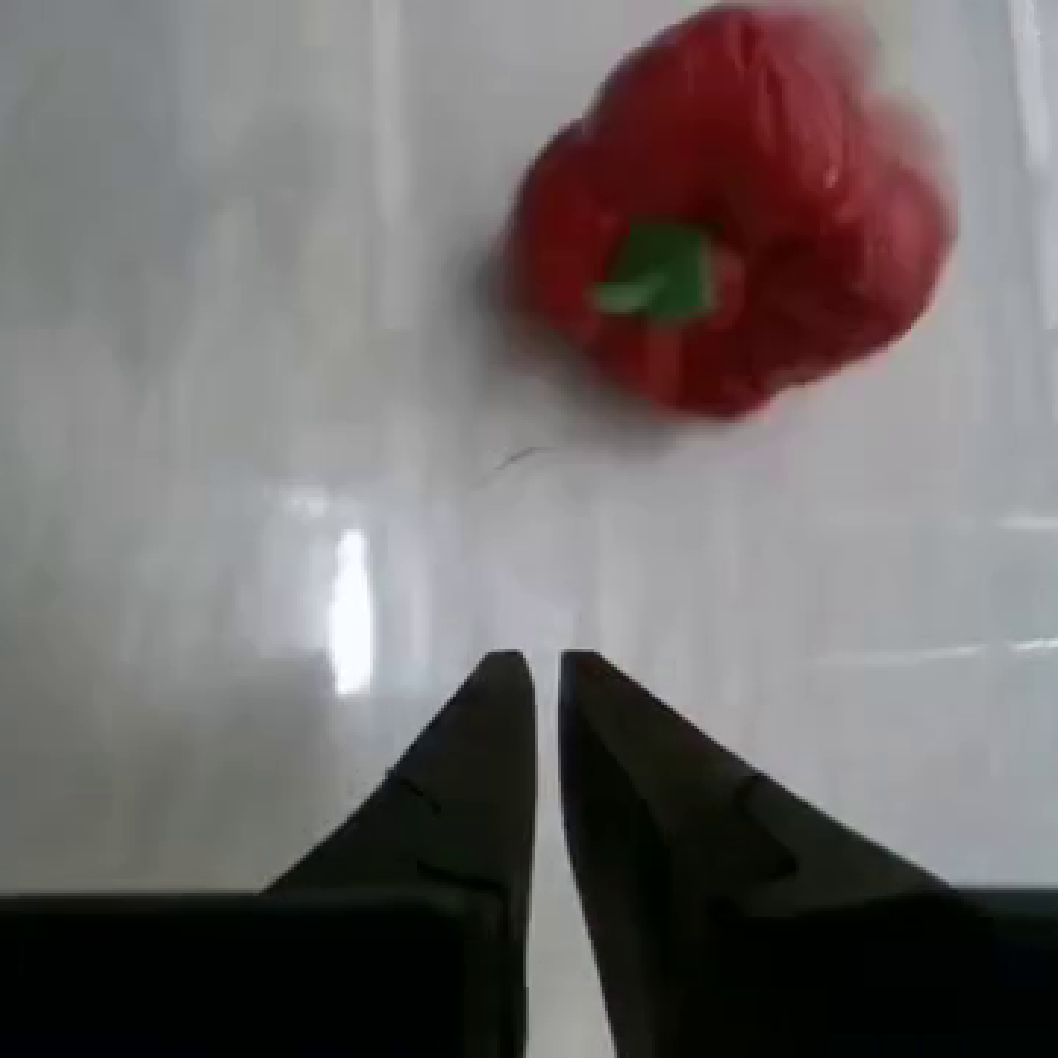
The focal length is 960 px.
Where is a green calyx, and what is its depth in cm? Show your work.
Position in the image: (653, 289)
Edge pixels: (613, 265), (709, 279)
Size in the image = sqrt((709 - 613)^2 + (279 - 265)^2) = 97 px
Real size: about 1.7 cm
Depth = focal length * real size / size in the image = 960 * 1.7 / 97 = 16.8 cm
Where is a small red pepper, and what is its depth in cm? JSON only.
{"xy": [730, 218], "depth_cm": 16.1}
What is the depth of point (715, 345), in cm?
18.0
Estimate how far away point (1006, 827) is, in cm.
22.2
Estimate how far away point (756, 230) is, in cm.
16.0
